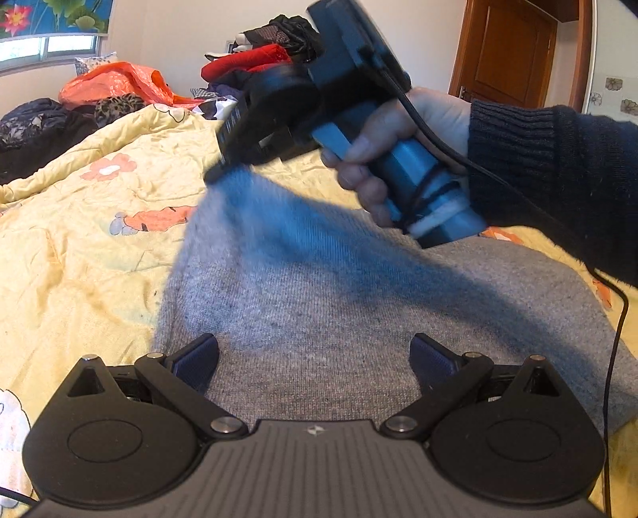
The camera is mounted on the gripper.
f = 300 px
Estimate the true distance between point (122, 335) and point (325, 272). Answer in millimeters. 140 millimetres
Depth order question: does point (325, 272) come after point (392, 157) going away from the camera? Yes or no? Yes
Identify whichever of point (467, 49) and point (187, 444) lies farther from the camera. Point (467, 49)
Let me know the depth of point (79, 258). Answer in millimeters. 180 millimetres
